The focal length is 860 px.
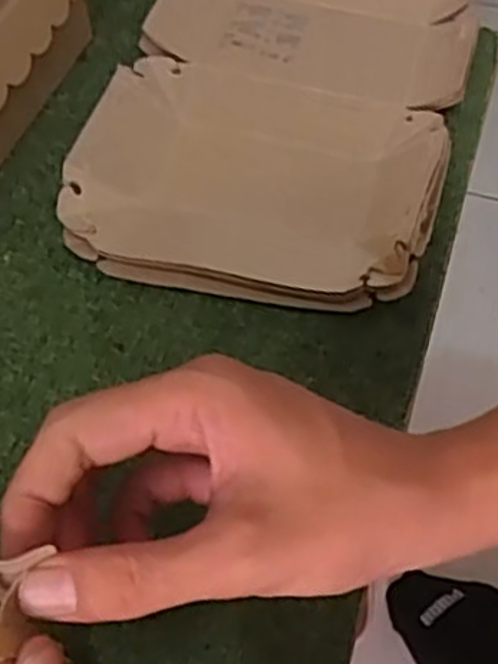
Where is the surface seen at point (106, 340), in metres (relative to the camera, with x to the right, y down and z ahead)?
(-0.076, 0.005, 0.475)

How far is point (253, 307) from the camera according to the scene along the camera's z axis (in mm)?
475

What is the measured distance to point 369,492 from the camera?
0.881ft

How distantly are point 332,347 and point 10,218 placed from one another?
207 mm

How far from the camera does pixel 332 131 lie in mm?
548

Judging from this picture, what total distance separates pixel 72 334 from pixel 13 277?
0.171ft

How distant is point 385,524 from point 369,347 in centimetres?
20.0

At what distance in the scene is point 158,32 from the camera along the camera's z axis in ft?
1.93

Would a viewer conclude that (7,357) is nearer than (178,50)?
Yes

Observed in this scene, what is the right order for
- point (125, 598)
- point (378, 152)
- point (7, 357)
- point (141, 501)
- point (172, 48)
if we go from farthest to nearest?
point (172, 48)
point (378, 152)
point (7, 357)
point (141, 501)
point (125, 598)

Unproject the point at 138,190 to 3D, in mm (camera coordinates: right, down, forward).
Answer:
(-64, -83, 515)

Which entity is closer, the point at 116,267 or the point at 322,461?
the point at 322,461

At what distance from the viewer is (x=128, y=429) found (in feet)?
0.92

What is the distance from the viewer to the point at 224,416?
276mm

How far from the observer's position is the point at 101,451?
0.919ft

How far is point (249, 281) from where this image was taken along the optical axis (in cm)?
47.1

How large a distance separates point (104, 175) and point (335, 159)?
13.9cm

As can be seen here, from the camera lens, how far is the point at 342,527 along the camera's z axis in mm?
264

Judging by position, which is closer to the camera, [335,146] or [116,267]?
[116,267]

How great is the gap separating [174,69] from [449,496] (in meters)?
0.39

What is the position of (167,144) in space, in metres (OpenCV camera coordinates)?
(-0.049, -0.116, 0.541)

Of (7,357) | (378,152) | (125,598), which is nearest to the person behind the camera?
(125,598)

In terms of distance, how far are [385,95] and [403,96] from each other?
1.2 cm
